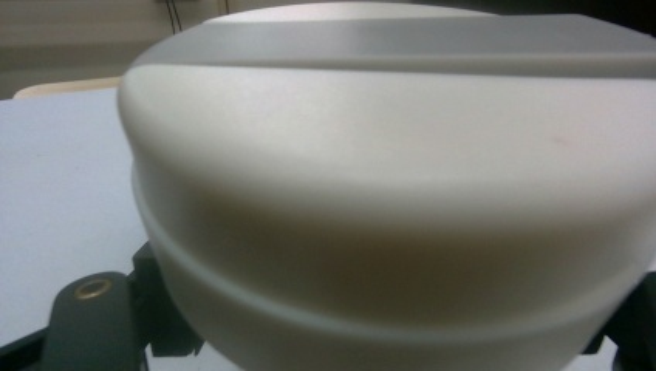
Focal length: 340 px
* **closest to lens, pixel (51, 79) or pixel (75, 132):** pixel (75, 132)
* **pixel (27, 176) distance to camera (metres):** 0.217
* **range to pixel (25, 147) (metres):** 0.242
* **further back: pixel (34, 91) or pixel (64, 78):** pixel (64, 78)
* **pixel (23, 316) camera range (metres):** 0.145
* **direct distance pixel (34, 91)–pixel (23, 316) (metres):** 0.328
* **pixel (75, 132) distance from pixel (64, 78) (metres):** 1.187
